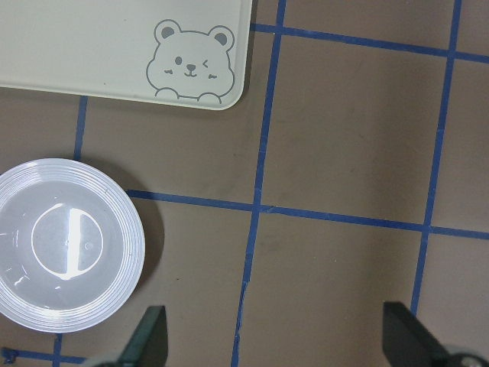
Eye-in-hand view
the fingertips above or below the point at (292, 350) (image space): above
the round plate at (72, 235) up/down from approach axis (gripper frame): 4.6 centimeters down
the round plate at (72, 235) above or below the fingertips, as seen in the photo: above
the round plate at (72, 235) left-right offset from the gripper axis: 24.6 centimeters to the left
